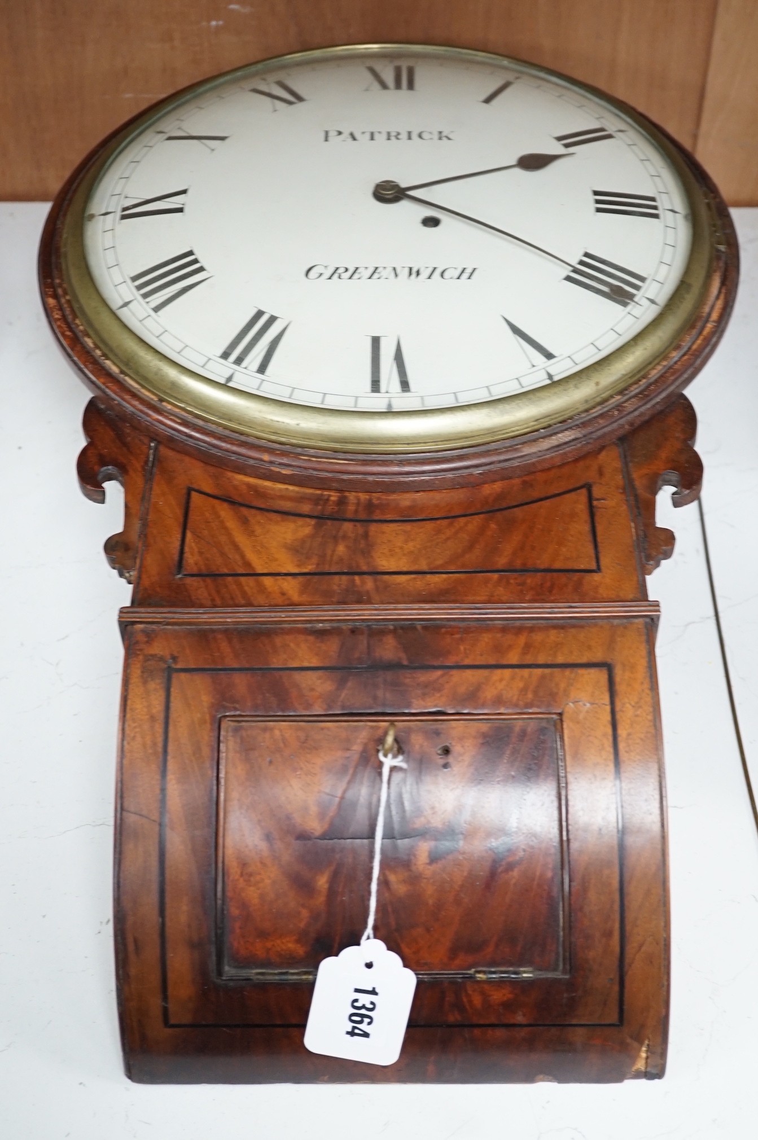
How far does the camera sit from the white string? 39.1 inches.
what is distance of the mahogany clock case to the camera 39.6 inches.
What's the depth of the carved scroll bracket seen at (662,469) in this frame? 41.7 inches.
Guess how far the auction tag is from the lens. 39.4 inches.
Calculate the distance from the carved scroll bracket seen at (662,469) to the auction tag seen at (360,1004). 11.6 inches.
